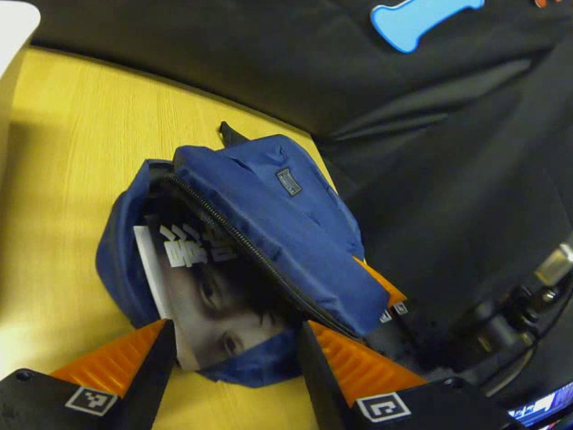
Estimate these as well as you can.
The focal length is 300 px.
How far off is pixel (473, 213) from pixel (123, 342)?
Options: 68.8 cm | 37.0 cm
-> 68.8 cm
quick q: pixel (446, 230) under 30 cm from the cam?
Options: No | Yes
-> No
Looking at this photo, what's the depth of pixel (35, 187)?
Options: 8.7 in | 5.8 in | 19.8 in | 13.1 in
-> 8.7 in
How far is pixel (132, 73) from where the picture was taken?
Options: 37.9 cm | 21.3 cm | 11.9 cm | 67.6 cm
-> 37.9 cm
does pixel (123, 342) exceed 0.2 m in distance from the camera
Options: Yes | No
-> No
